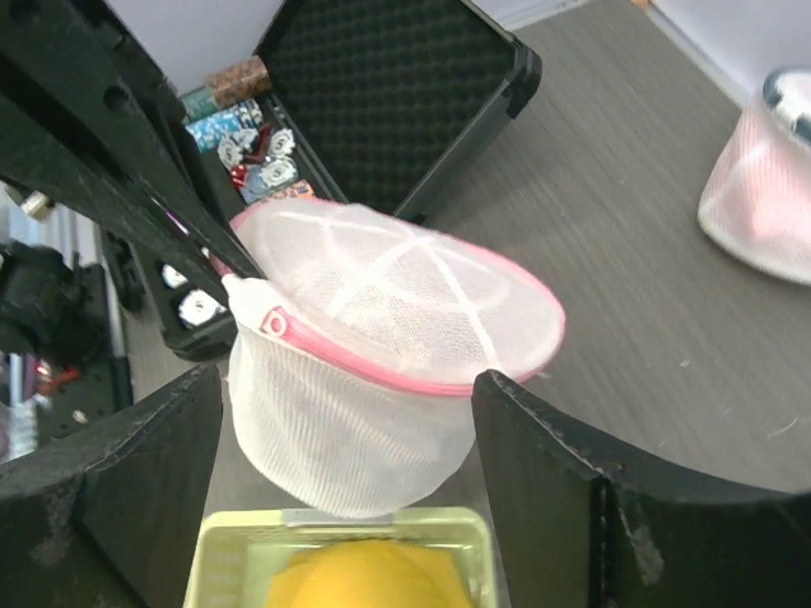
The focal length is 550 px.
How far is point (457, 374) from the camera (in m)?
0.21
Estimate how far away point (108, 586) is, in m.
0.08
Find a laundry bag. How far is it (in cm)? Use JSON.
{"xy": [801, 209], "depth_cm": 43.7}
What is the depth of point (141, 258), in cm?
56.0
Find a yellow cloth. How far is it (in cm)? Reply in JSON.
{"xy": [373, 574], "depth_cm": 40.2}
